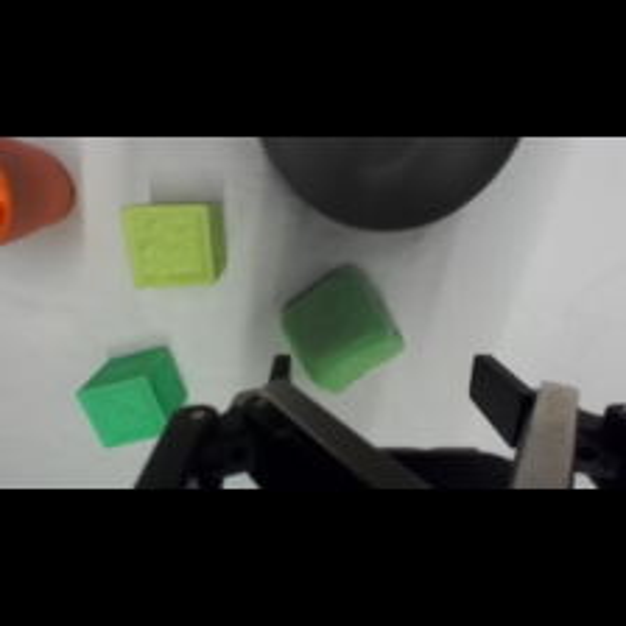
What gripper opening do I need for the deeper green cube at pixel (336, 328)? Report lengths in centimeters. 7.5 cm
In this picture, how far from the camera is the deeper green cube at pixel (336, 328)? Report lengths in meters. 0.265 m
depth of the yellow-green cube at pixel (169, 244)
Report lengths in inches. 8.9 in
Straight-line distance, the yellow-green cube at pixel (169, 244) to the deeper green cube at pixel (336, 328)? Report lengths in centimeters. 13.4 cm
